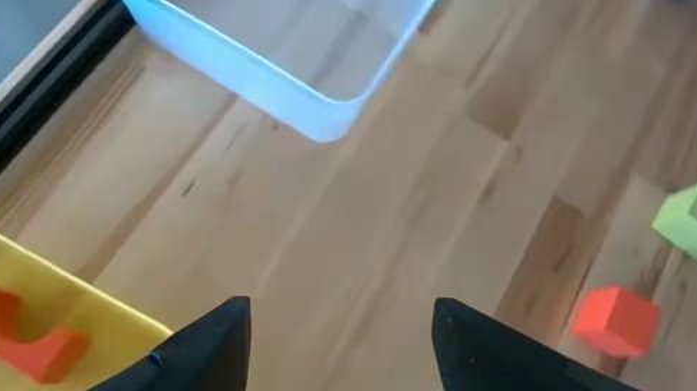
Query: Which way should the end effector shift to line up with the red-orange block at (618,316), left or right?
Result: Going by the photo, right.
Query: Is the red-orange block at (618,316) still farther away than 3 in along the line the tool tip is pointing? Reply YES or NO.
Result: YES
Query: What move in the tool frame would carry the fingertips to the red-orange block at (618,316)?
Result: It's 6.9 in to the right, 3.2 in down and 5.8 in forward in the gripper's frame.
